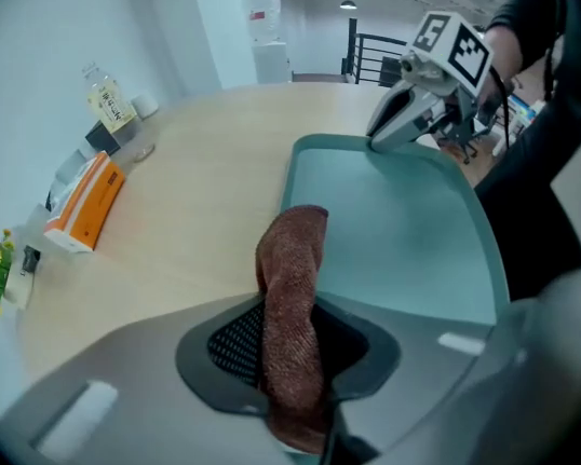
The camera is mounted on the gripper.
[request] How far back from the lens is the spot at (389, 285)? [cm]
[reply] 12.6 centimetres, roughly.
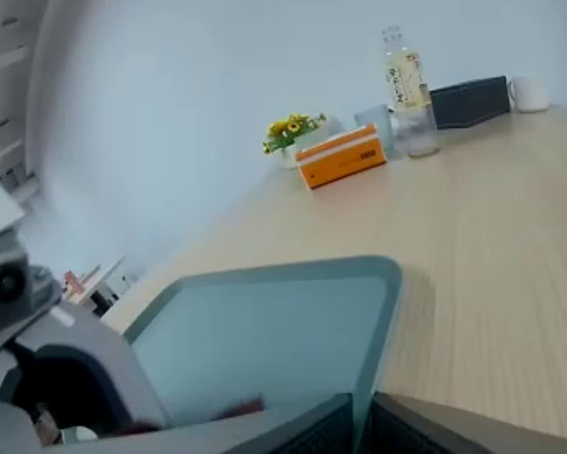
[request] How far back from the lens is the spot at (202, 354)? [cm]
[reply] 18.3 centimetres, roughly.
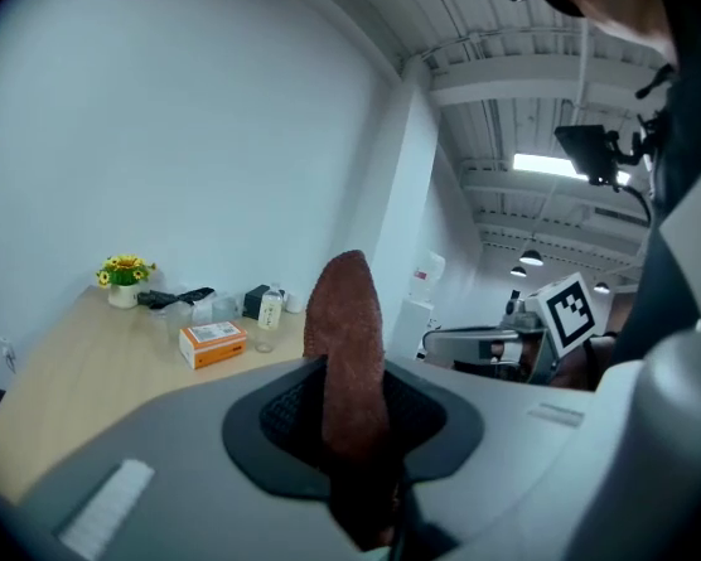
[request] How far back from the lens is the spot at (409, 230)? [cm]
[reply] 140.5 centimetres, roughly.
